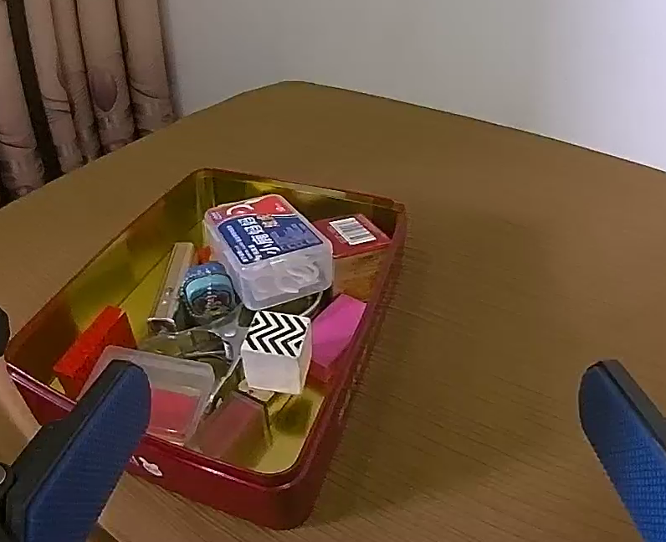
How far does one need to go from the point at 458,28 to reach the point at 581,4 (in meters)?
0.172

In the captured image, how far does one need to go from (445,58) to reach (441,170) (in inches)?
8.61

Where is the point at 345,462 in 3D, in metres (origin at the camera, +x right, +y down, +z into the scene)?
(0.006, 0.102, 0.261)

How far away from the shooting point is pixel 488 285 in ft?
1.216

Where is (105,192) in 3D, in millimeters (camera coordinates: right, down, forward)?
(-243, -79, 508)

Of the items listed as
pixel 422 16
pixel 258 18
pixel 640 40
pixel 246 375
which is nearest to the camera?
pixel 246 375

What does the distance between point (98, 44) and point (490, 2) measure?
0.731 meters

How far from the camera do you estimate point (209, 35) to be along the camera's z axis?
2.923 ft

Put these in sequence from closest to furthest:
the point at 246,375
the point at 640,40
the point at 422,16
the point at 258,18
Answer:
the point at 246,375 < the point at 640,40 < the point at 422,16 < the point at 258,18

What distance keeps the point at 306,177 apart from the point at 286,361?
288mm

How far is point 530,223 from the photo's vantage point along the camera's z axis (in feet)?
1.423

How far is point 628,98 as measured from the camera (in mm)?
518

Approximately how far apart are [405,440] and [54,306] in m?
0.235

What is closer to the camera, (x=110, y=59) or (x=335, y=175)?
(x=335, y=175)

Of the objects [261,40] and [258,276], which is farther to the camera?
[261,40]

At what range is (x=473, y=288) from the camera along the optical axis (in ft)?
1.214

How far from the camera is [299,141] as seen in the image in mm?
598

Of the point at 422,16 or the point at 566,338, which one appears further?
the point at 422,16

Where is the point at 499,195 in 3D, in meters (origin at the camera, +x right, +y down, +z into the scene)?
(0.160, -0.071, 0.477)

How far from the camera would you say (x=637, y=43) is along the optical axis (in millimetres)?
476

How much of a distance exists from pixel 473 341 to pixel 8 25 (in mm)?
927

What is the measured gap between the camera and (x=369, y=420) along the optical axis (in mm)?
284

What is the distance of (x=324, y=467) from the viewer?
0.823 feet
